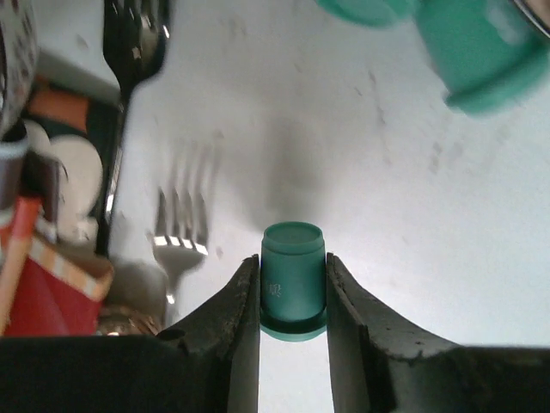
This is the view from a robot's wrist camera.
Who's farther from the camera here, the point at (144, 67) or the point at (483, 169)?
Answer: The point at (483, 169)
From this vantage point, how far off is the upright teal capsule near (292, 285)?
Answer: 0.123m
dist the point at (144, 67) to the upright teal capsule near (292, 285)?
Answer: 0.100m
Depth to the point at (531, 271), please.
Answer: 0.188m
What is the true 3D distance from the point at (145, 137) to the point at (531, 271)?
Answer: 0.216m
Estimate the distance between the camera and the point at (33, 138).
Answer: 0.127m
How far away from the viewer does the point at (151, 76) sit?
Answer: 0.131m
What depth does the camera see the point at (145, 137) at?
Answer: 0.143m
